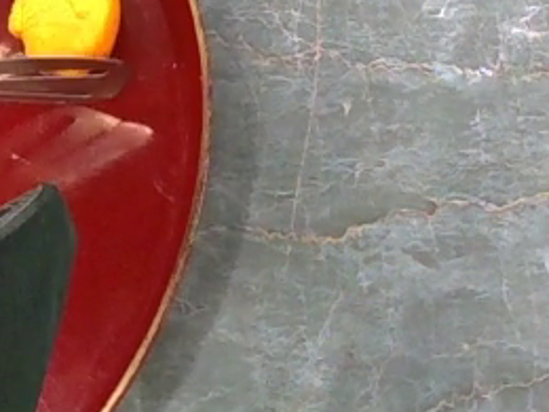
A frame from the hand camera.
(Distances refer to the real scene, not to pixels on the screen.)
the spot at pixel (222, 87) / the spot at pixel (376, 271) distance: 7.9 cm.
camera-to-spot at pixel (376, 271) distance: 28.6 cm.
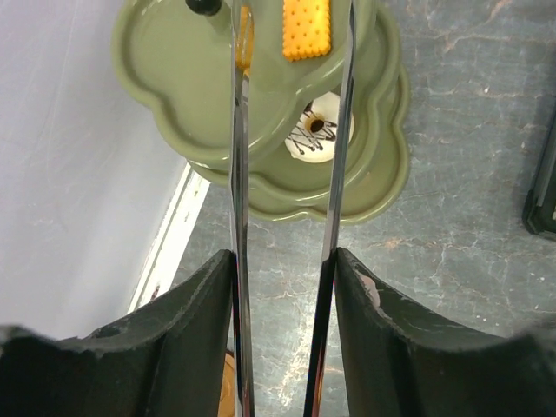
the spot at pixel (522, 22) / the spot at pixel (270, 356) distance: 52.4 cm.
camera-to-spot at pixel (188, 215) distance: 56.5 cm.
